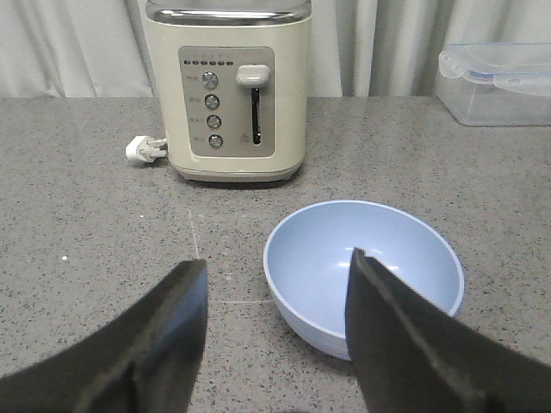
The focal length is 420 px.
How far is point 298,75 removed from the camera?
1.277ft

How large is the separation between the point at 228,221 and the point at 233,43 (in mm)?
165

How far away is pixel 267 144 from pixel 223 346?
0.198 meters

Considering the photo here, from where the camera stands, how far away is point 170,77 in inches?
15.11

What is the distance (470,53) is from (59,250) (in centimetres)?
56.7

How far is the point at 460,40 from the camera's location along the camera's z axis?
0.631 meters

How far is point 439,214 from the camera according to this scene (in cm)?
42.3

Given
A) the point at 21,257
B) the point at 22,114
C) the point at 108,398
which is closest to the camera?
the point at 108,398

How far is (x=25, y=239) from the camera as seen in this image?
39.3 centimetres

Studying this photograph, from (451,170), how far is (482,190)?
4.4cm

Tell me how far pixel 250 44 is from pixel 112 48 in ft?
1.134

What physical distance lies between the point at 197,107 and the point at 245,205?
0.110m

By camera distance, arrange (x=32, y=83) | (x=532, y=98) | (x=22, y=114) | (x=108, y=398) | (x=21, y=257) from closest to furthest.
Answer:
(x=108, y=398), (x=21, y=257), (x=532, y=98), (x=22, y=114), (x=32, y=83)

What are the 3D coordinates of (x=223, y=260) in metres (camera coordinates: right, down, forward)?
(-0.046, 0.064, 0.371)

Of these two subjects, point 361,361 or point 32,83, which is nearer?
point 361,361

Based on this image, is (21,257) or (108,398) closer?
(108,398)

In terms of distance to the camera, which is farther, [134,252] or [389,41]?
[389,41]

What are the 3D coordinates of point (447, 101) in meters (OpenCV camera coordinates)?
(0.247, -0.125, 0.614)

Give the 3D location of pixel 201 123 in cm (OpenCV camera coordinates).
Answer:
(-7.2, -6.1, 40.6)

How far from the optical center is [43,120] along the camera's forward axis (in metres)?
0.597

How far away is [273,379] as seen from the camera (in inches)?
11.06

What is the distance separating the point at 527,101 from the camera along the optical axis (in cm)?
54.9

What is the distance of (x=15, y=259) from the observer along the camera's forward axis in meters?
0.372
